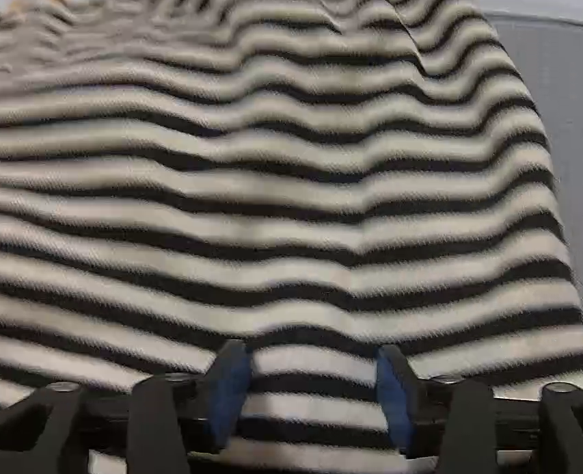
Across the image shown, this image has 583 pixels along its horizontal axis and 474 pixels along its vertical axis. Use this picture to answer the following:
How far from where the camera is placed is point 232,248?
0.520ft

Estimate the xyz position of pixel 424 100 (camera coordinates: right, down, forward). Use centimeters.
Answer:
(4.6, -4.7, 17.0)

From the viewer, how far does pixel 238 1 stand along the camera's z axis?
0.20 metres

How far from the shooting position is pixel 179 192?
0.543 ft

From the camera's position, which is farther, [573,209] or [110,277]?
[573,209]

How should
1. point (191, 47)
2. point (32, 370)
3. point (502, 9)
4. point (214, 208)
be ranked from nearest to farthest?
point (32, 370), point (214, 208), point (191, 47), point (502, 9)

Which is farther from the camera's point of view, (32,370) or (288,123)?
(288,123)

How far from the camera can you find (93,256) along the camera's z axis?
0.517ft

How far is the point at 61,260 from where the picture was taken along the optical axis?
0.16 meters

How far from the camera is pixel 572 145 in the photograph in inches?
8.83

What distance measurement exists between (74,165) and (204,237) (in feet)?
0.20

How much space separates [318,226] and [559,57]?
0.19 meters

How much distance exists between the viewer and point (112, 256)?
6.21 inches

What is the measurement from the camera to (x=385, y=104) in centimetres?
16.9

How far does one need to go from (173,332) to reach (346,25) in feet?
0.41

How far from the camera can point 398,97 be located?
6.66 inches

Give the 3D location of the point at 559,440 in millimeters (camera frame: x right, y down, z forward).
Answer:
(42, 32, 68)

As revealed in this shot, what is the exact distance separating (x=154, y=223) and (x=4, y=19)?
0.21 m

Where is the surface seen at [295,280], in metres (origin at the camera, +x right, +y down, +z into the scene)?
(0.001, 0.013, 0.154)

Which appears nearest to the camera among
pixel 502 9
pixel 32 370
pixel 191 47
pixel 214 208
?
pixel 32 370

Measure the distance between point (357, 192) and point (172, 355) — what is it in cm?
7.6

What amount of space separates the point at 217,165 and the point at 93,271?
53 millimetres

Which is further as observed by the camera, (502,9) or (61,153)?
(502,9)
